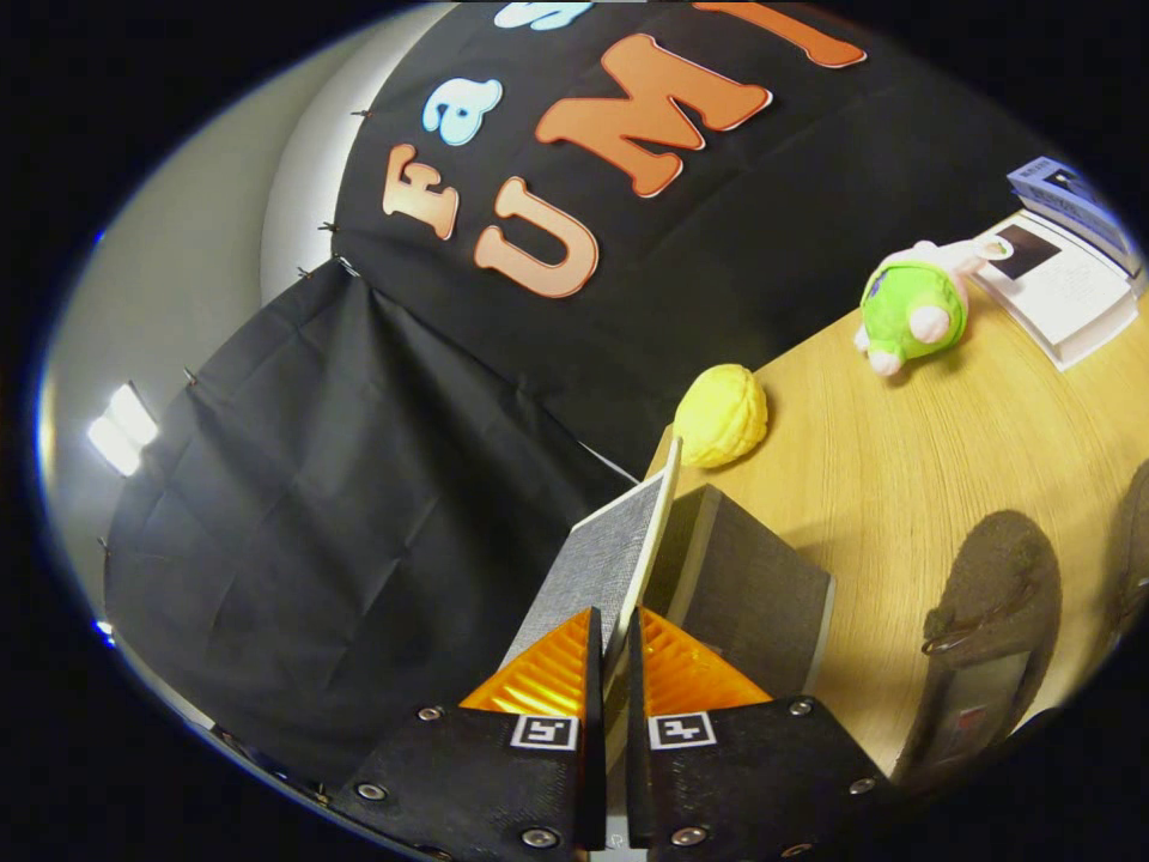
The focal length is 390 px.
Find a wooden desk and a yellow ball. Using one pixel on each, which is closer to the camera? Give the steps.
Wooden desk: at (917, 455), depth ≈ 28.6 cm
Yellow ball: at (721, 414), depth ≈ 51.6 cm
Depths: 28.6 < 51.6
Closer: wooden desk
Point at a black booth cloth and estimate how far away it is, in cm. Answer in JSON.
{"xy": [341, 503], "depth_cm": 83.8}
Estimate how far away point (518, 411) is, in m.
1.142
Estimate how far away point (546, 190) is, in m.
0.660
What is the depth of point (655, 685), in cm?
9.0
